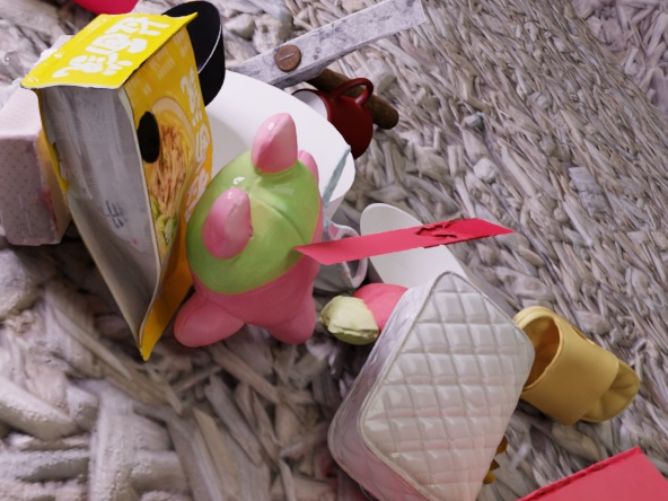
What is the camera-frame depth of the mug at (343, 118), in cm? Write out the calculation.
Edges: (293, 95), (372, 95)
True size across the view ≈ 8.7 cm
Size in the image = 372 − 293 = 79 px
Focal length ≈ 1040 px
Distance from the camera = focal length × true size ÷ size in the image = 1040 × 8.7 ÷ 79 = 114.5 cm
